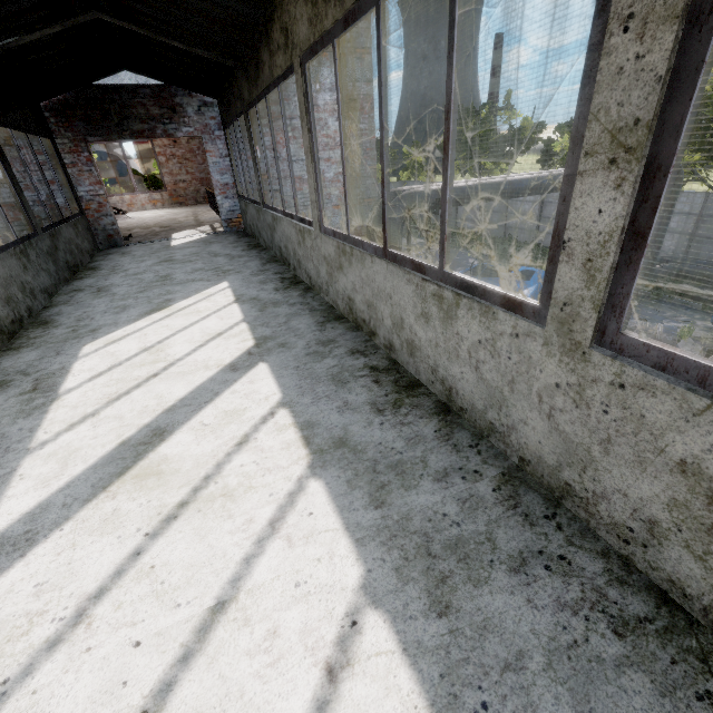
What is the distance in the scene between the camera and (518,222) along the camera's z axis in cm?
2541

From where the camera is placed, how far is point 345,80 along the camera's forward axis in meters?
9.20

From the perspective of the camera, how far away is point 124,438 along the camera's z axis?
2346 mm

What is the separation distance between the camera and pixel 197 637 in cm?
132

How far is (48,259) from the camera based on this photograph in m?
5.54

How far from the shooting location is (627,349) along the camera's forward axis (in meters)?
1.26

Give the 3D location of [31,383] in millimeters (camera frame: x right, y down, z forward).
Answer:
(-2800, 235, 3074)

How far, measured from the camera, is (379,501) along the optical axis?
1777mm

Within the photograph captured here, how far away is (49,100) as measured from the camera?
7223 mm

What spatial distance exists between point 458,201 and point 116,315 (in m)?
8.52

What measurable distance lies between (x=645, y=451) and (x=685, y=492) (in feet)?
0.51

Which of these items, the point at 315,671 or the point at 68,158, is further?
the point at 68,158

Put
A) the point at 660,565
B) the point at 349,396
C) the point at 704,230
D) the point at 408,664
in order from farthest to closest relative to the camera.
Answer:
the point at 704,230, the point at 349,396, the point at 660,565, the point at 408,664

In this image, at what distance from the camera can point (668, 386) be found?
45.3 inches

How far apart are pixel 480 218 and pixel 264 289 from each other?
2824 cm

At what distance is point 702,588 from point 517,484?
71 centimetres

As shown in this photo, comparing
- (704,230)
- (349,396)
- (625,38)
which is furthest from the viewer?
(704,230)

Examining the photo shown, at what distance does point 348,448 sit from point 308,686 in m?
1.10

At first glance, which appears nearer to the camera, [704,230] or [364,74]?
[364,74]

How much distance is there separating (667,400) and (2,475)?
3.32 meters

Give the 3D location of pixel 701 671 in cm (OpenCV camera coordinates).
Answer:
(110, 100, 114)

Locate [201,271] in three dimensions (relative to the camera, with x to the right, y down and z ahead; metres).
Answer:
(-2.65, -1.45, 6.07)

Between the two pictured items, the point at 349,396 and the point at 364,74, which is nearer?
the point at 349,396
